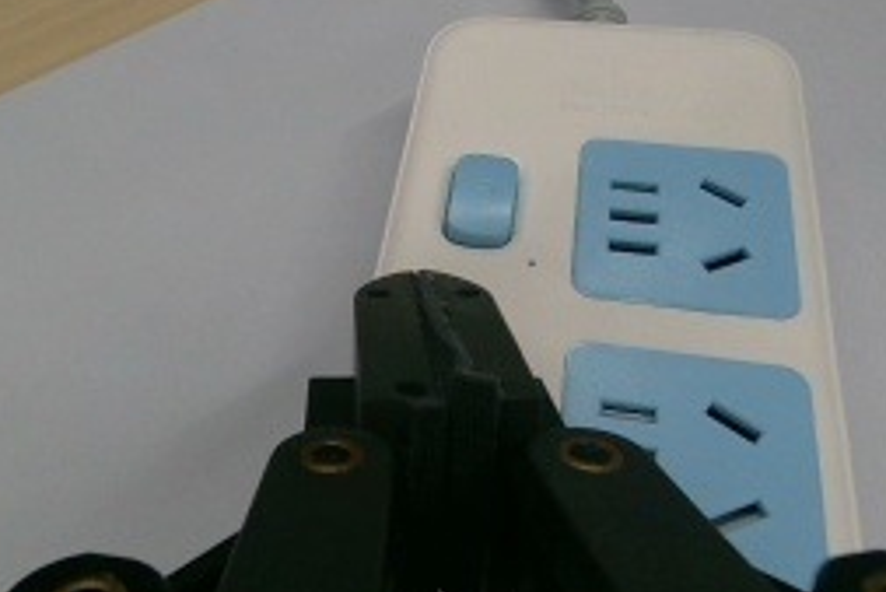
An arm moving in from the image's left side grabs the first object it reaches horizontally. Which is it, the small blue switch near 481,197 or the strip near 653,110? Return JSON. Answer: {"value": "the small blue switch"}
Sliding the small blue switch near 481,197 toward the strip near 653,110? Push it left or right, as the camera sees it? Return JSON. Answer: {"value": "right"}
